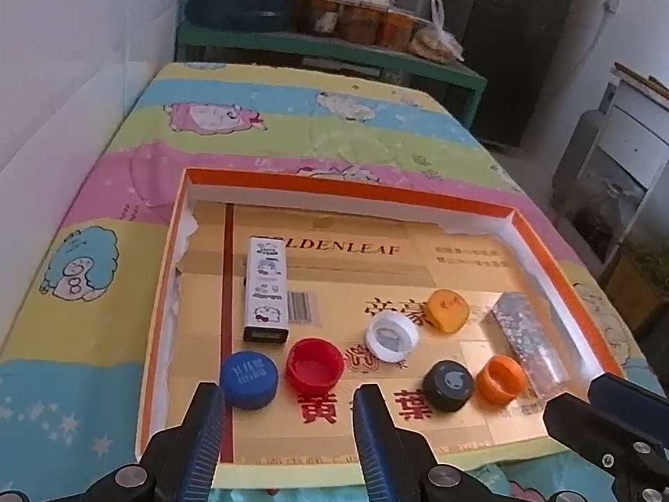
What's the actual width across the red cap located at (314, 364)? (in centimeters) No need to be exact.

about 3 centimeters

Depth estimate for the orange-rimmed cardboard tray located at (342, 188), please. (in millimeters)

about 340 millimeters

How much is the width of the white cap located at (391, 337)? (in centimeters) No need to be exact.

about 3 centimeters

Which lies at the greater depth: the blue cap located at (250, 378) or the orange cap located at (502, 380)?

the orange cap

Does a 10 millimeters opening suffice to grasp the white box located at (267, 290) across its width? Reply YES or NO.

NO

